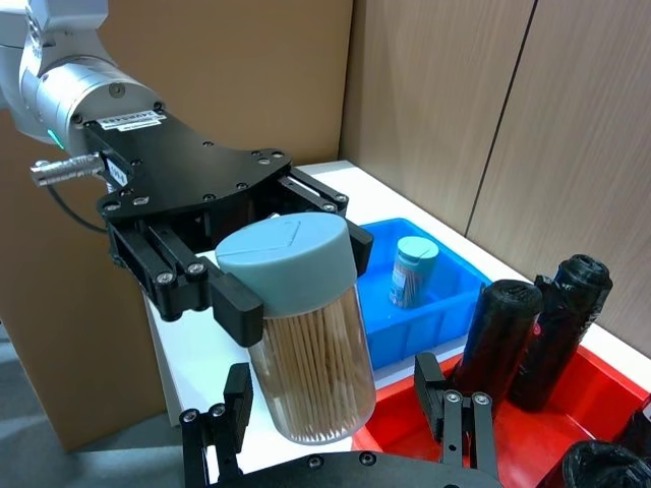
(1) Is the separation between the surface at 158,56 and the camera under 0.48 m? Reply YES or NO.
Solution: NO
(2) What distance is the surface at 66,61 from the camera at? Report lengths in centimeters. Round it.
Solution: around 22 cm
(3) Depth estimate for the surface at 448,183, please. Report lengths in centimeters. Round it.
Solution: around 68 cm
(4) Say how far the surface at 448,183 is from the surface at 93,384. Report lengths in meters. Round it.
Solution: around 0.86 m
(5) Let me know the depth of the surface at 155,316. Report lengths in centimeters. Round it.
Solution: around 46 cm
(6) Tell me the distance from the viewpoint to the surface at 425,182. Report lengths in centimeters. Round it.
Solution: around 73 cm
